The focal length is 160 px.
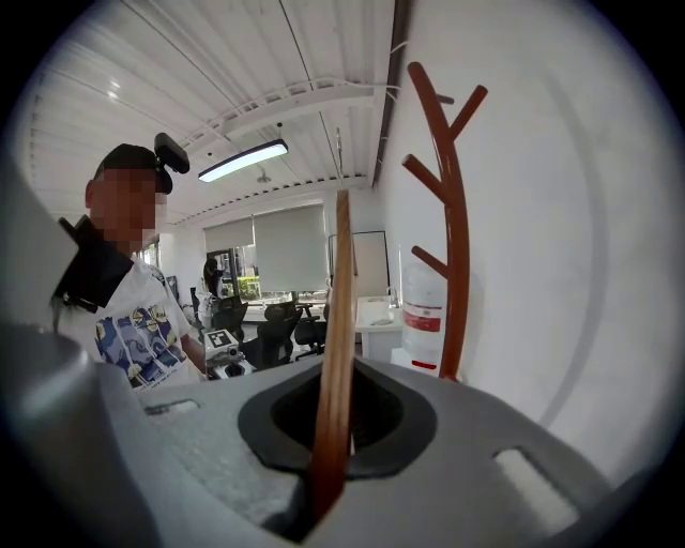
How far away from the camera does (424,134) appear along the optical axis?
0.727m

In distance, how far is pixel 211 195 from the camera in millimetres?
2699

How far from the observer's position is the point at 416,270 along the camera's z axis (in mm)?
610

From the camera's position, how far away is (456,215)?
190mm

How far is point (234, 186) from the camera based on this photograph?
264.7 cm

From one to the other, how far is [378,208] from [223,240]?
393.3 cm

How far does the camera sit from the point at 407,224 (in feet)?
4.553

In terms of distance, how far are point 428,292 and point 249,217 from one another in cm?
419.4

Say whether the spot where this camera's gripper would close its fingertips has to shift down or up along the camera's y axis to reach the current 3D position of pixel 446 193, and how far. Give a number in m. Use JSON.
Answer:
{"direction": "up", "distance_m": 0.164}

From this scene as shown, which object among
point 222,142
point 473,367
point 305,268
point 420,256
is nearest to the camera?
point 420,256

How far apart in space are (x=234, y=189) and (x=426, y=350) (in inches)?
156.46

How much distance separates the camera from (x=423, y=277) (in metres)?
0.583

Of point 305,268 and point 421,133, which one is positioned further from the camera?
point 305,268

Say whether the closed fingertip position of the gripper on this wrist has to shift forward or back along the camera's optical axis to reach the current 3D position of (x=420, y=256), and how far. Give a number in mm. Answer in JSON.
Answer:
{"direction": "forward", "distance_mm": 164}

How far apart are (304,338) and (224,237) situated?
365.0 cm

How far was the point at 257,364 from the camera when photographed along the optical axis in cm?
140.8

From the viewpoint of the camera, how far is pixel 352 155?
2.218 m

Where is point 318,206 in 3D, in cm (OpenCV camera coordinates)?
(-53.5, -145.6, 326.7)

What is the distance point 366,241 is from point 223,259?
3.700m

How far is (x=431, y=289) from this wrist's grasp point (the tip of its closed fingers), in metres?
0.564

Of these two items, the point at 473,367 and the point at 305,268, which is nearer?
the point at 473,367

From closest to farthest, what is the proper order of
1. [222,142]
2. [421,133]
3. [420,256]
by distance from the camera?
1. [420,256]
2. [421,133]
3. [222,142]

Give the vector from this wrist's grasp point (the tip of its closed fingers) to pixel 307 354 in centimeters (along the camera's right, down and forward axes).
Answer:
(-51.5, 112.3, 207.7)

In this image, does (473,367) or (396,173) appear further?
(396,173)

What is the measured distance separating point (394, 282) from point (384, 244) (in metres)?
0.762

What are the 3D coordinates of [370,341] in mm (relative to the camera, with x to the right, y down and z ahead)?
(234, 580, 1312)

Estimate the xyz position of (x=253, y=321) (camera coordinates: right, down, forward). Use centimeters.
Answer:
(-217.2, 114.0, 350.8)
